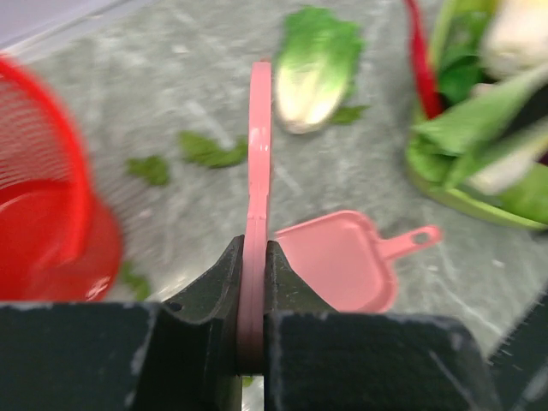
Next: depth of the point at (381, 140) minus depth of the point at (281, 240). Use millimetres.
68 millimetres
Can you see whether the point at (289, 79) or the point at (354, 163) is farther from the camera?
the point at (354, 163)
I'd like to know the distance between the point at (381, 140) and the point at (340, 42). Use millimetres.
156 millimetres
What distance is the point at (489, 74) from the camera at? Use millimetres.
441 millimetres
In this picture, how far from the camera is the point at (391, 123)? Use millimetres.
527 millimetres
